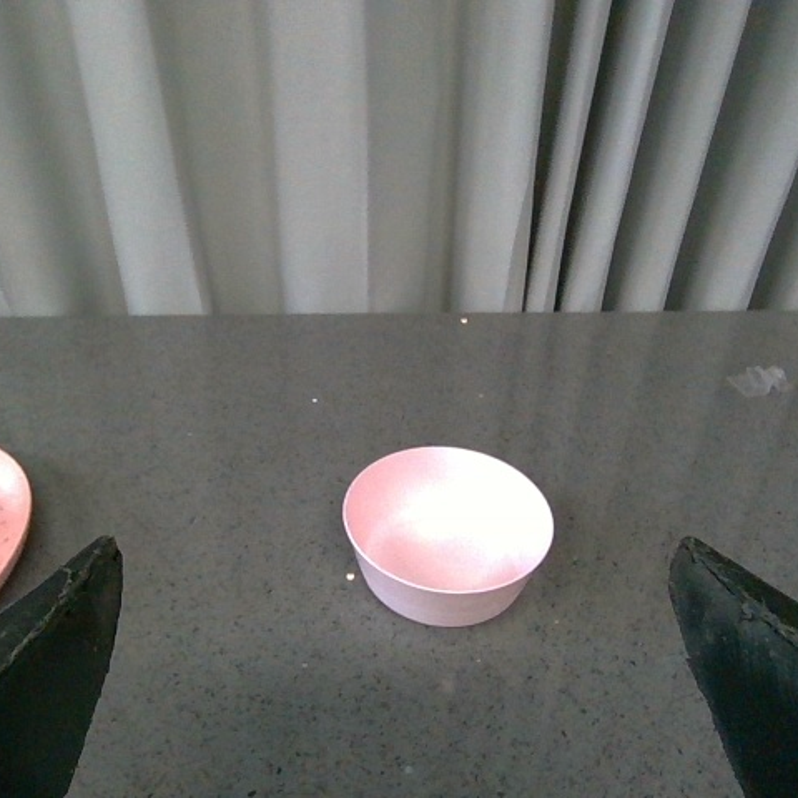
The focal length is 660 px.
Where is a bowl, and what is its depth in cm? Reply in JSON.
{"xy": [449, 527], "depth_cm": 43.8}
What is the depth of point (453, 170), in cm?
63.6
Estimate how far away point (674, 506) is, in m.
0.455
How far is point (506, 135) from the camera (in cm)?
58.5
